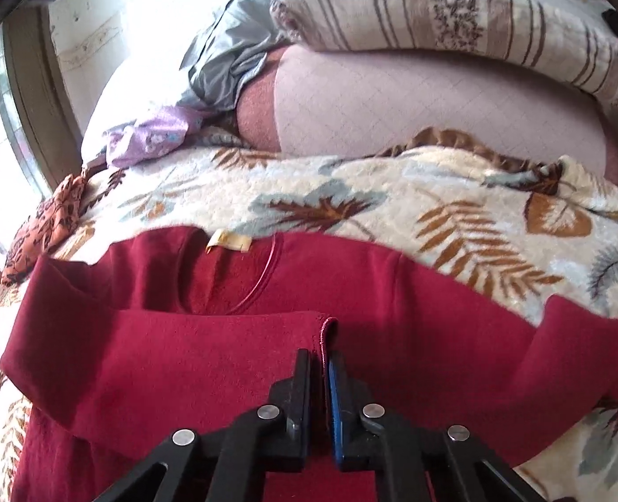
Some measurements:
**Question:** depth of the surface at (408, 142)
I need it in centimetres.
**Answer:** 38.5 centimeters.

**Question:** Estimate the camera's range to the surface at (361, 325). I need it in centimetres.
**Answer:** 17.7 centimeters.

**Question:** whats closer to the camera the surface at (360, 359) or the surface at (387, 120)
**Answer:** The surface at (360, 359).

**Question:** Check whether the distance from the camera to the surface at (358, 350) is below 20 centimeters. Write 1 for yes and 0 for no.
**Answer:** 1

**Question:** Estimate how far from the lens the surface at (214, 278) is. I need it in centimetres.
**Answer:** 22.7 centimeters.

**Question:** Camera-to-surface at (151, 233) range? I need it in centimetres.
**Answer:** 25.1 centimeters.

